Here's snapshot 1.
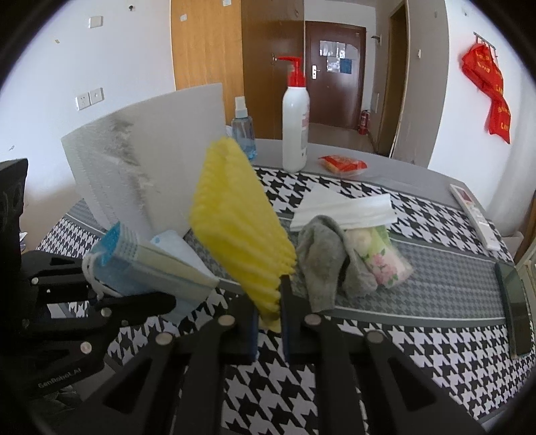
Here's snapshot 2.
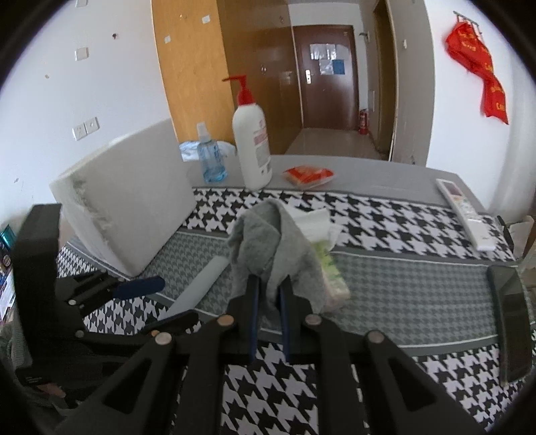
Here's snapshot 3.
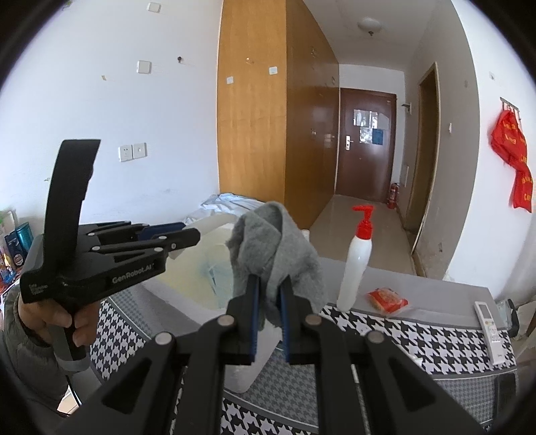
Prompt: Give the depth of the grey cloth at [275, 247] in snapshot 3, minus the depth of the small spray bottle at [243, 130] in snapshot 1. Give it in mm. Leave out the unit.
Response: -234

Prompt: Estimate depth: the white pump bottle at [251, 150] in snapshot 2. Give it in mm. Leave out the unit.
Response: 308

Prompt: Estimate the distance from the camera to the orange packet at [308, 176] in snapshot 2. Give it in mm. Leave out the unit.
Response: 327

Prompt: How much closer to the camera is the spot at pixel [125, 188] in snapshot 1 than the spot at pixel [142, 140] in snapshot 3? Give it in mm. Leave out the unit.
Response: 785

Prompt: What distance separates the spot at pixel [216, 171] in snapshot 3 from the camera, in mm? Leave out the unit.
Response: 1596

